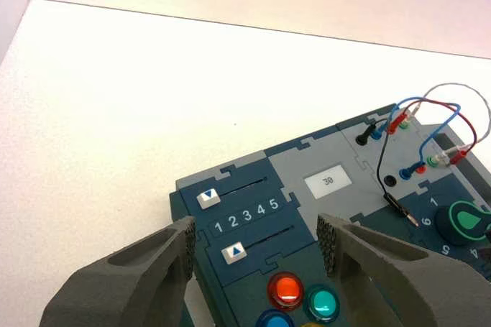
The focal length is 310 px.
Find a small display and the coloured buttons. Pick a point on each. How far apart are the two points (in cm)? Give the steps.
Small display: pixel (327, 182), depth ≈ 32.5 cm
Coloured buttons: pixel (287, 290), depth ≈ 26.1 cm
Gap across the image ≈ 10.4 cm
Depth gap = 32.5 - 26.1 = 6.4 cm
Straight-line distance = √(gap across the image² + depth gap²) = √(10.4² + 6.4²) = 12.2 cm
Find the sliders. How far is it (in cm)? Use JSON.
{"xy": [234, 251], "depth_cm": 26.6}
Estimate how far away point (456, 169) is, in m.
0.359
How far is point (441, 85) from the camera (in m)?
0.551
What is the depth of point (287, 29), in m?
0.555
